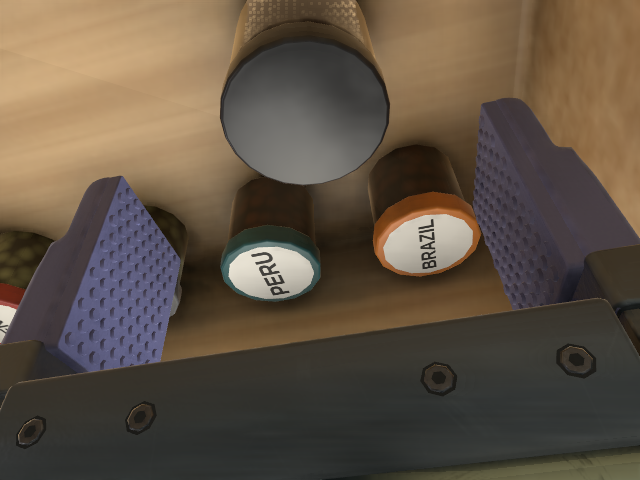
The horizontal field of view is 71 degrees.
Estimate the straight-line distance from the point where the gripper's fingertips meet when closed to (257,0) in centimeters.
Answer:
8.5

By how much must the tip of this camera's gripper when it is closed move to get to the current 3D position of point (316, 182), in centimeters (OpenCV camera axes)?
(0.2, -0.8, 4.3)

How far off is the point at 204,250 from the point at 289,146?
0.501 ft

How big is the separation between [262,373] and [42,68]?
0.20 m

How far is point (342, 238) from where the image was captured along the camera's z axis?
0.949 ft

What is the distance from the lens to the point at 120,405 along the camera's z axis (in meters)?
0.07

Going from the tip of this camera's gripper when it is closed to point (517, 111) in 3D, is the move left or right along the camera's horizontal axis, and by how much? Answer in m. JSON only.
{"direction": "right", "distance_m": 0.049}

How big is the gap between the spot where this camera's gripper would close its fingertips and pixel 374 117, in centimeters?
4.2

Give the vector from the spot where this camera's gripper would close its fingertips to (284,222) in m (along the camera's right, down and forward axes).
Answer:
(-0.015, 0.005, 0.096)

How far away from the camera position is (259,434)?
0.200 feet

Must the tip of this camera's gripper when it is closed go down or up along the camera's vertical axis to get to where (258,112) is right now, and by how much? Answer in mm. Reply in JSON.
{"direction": "up", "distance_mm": 29}

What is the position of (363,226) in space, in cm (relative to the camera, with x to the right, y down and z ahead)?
(2.7, -0.8, 28.3)

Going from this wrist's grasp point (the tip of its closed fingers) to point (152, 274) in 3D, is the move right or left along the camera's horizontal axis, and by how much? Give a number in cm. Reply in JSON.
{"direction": "left", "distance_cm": 4.4}

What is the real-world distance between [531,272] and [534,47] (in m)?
0.14

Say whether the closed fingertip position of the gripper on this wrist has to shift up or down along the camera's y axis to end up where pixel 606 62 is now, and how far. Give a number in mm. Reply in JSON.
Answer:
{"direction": "up", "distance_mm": 43}

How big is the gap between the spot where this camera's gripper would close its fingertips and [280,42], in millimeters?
45

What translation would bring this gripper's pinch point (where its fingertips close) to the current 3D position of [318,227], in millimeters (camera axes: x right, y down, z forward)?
(2, 6, 152)

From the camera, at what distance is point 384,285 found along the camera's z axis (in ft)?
0.86

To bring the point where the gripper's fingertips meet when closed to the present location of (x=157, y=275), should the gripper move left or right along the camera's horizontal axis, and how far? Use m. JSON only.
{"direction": "left", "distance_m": 0.044}

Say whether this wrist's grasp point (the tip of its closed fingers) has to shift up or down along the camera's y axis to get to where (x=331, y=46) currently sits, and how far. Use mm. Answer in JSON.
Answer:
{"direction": "up", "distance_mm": 44}
